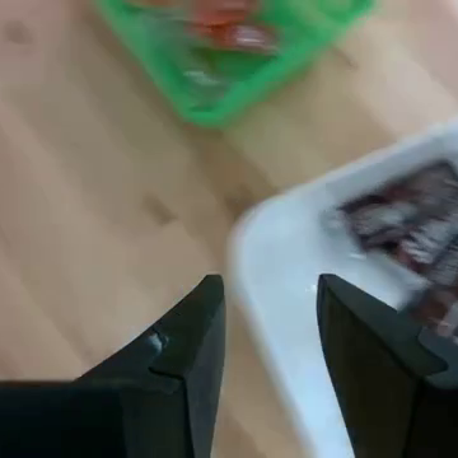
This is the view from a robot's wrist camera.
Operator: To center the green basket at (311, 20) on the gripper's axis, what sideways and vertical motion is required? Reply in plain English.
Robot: Aiming the tool tip at the green basket without moving forward requires 3.0cm to the right and 8.4cm up.
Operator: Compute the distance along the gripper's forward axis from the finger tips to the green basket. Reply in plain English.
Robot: The remaining forward travel before the fingers are even with the green basket is 17.7cm.
